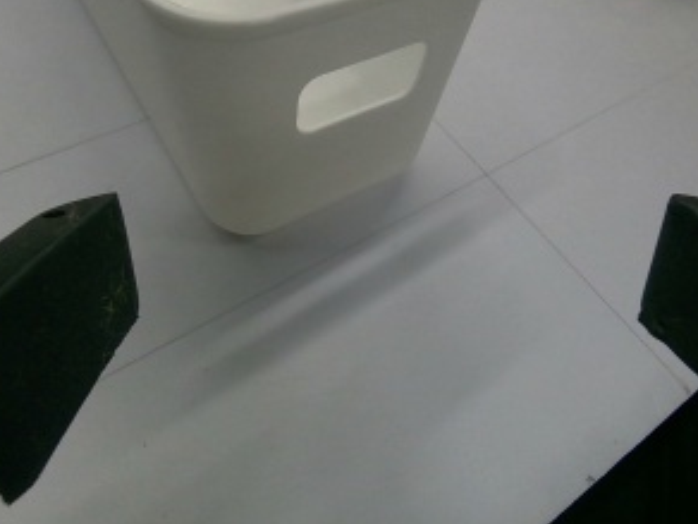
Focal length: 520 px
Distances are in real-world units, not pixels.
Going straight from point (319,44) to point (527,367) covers 12.2 centimetres.
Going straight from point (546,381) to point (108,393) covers 13.9 centimetres.
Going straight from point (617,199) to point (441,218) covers 7.9 centimetres.
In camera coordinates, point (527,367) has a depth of 17.4 centimetres.
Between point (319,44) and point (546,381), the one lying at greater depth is point (546,381).
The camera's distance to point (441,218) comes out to 20.0 centimetres.
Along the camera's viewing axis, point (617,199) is 21.4 centimetres out.
